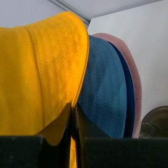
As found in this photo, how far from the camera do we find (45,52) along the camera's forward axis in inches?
6.09

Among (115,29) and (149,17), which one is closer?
(149,17)

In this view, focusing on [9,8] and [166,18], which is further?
[9,8]

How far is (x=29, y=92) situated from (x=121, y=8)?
70.6 centimetres

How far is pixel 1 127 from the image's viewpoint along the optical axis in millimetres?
134

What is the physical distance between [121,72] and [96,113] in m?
0.045

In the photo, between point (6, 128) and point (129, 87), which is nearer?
point (6, 128)

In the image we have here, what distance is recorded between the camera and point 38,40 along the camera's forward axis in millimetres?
160

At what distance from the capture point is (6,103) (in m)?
0.138

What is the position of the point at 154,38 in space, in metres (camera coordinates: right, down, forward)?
(0.232, -0.150, 0.569)

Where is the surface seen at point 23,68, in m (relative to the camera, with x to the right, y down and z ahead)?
(-0.055, -0.014, 0.150)

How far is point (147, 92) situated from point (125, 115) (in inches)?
16.22

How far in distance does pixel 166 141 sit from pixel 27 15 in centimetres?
86.8

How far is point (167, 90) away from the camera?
1.584 feet

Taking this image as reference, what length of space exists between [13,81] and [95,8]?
761 millimetres

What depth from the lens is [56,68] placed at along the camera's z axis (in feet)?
0.495

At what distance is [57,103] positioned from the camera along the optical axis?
5.74 inches

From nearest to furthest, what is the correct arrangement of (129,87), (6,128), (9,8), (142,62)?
(6,128), (129,87), (142,62), (9,8)

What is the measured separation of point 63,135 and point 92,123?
0.080 ft

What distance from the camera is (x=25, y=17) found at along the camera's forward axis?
780 millimetres

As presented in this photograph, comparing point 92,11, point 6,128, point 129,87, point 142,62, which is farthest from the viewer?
point 92,11

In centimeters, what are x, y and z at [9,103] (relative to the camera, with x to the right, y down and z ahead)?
(-6.4, 1.7, 13.9)

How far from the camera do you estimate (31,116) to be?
14.2 cm
